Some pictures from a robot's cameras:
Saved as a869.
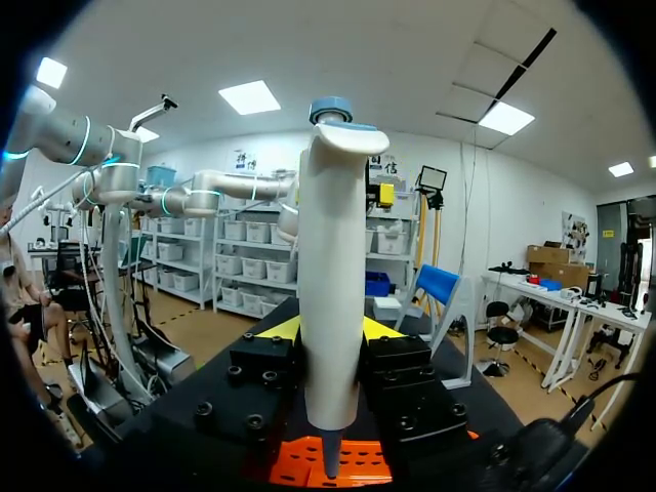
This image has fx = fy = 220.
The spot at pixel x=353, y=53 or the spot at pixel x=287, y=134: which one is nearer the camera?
The spot at pixel x=353, y=53 is nearer the lens.
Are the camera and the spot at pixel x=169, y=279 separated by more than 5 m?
no
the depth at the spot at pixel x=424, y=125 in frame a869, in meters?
Maybe 2.37 m.
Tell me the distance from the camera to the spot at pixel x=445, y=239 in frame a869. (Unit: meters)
I'd estimate 2.57 m.
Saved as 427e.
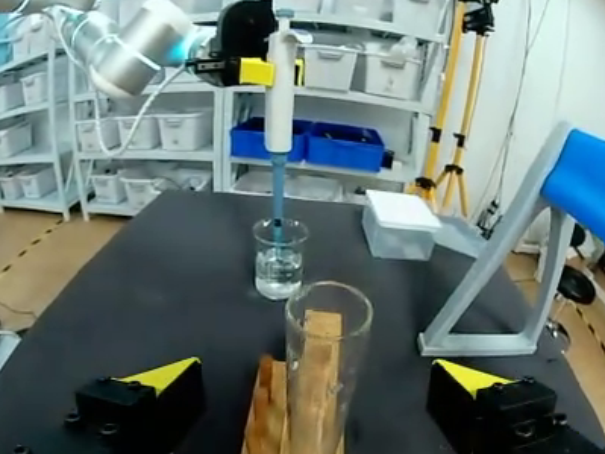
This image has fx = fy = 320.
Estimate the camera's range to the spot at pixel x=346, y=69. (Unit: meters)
The spot at pixel x=346, y=69 sits about 1.47 m away.
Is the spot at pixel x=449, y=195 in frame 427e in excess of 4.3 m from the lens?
no
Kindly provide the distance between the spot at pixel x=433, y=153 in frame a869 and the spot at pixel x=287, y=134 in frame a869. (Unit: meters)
Around 2.10 m.
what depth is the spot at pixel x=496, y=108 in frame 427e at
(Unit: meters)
It's 1.99 m away.
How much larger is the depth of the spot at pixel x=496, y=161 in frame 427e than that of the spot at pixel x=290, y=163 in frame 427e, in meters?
Approximately 0.41 m.
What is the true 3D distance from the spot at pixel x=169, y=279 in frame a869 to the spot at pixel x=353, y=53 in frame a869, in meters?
I'd say 3.69 m.
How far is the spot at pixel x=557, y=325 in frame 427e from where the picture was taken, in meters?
About 1.38 m from the camera.
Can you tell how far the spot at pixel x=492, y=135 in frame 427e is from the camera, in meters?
It's roughly 2.08 m from the lens.
